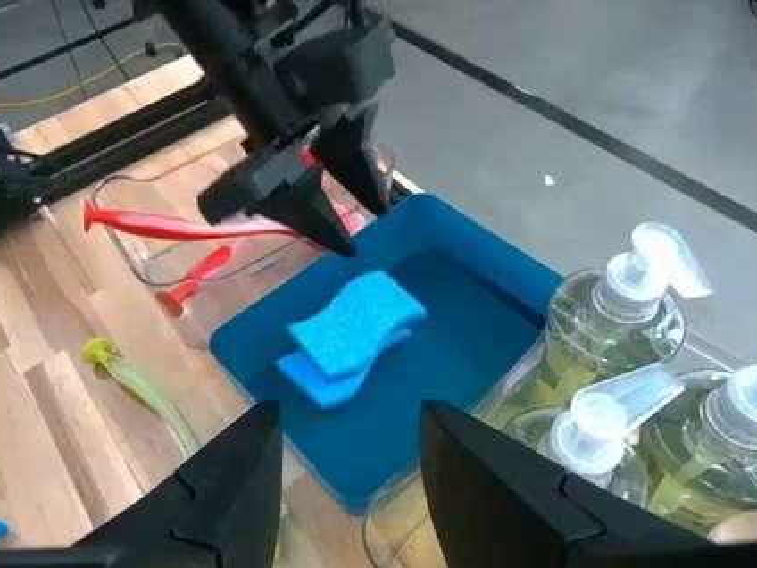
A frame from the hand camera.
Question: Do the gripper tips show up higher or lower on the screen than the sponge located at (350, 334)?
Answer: lower

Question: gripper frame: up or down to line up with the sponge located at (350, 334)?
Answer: down

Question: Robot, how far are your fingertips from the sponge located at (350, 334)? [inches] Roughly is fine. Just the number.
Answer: 15

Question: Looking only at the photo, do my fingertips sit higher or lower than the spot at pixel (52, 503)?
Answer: higher

